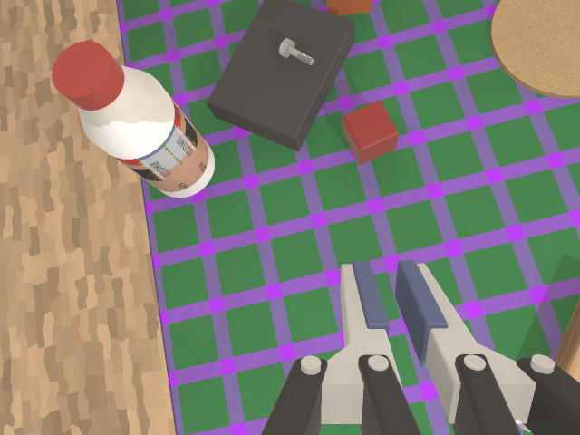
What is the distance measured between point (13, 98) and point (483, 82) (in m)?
1.497

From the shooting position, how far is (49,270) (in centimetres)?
123.5

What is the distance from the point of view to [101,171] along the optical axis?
1288mm

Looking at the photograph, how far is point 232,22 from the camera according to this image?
362mm

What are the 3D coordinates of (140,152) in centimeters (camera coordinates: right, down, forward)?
(-8.4, -3.6, 25.0)

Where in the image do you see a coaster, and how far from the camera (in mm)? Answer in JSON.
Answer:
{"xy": [539, 44], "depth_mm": 316}

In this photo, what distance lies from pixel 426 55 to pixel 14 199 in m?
1.331

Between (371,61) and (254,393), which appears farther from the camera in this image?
(371,61)

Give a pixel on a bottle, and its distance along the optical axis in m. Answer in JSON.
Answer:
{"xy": [134, 120], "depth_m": 0.233}

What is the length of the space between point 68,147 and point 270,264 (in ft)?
4.020

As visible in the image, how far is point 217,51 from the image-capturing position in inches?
14.06

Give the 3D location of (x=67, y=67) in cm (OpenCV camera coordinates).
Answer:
(-10.6, -7.1, 21.3)

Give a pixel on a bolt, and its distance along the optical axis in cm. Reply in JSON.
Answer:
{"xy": [289, 50], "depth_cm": 31.0}

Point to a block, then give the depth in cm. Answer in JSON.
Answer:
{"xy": [370, 131], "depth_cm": 29.2}

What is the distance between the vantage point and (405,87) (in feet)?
1.071

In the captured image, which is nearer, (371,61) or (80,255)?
(371,61)

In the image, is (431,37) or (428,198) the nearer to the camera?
(428,198)

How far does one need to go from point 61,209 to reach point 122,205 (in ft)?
0.613

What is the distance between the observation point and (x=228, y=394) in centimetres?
29.1

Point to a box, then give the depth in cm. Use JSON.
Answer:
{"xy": [277, 81], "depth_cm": 31.5}

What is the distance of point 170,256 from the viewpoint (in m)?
0.320

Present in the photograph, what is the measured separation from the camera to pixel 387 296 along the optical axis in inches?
11.51
